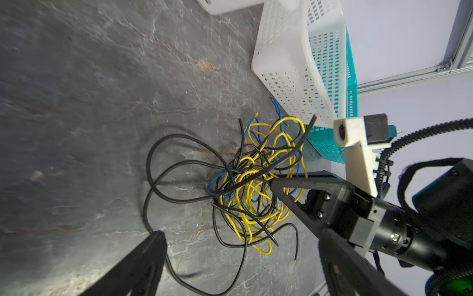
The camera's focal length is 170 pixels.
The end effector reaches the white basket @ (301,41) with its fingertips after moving 0.071 meters right, 0.101 meters up and 0.151 meters forward.
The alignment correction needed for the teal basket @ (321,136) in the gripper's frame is 0.222 meters right and 0.090 meters down.
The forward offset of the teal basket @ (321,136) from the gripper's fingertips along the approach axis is 0.343 meters.
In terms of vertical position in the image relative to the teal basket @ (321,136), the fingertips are further down.
